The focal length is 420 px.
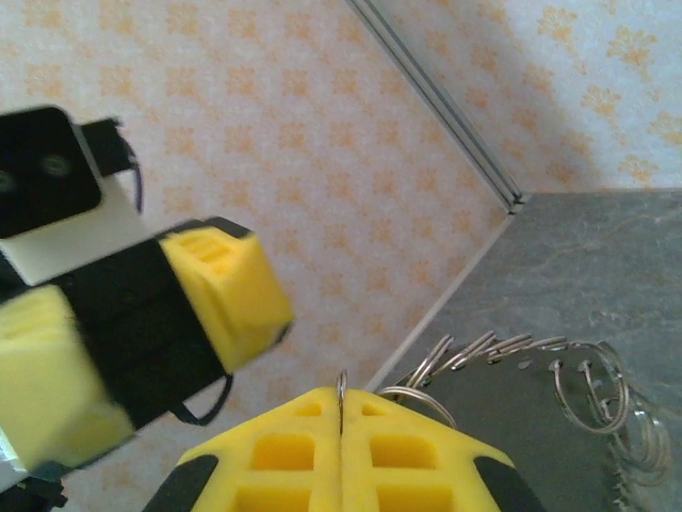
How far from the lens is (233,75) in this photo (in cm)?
69.3

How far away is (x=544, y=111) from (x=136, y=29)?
0.651 metres

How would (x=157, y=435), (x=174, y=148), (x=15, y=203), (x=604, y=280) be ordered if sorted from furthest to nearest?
(x=157, y=435), (x=174, y=148), (x=604, y=280), (x=15, y=203)

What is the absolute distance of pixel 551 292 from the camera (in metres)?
0.613

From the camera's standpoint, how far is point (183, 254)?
0.474 ft

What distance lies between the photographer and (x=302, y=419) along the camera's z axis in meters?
0.075

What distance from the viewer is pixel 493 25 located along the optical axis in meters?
0.600

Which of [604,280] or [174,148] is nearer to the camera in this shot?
[604,280]

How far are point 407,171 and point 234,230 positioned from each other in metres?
0.701

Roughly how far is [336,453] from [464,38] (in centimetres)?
72.9

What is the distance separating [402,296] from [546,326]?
32.5 centimetres

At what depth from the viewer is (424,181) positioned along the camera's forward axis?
83.9 centimetres

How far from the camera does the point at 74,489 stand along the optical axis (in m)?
0.695

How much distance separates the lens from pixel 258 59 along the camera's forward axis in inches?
27.65

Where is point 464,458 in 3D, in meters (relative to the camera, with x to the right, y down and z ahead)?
(0.018, 0.031, 0.063)

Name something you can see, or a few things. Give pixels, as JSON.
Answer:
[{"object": "keyring", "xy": [510, 345]}]

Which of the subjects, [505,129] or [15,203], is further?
[505,129]

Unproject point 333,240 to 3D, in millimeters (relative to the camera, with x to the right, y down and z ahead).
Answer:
(-23, -23, 792)
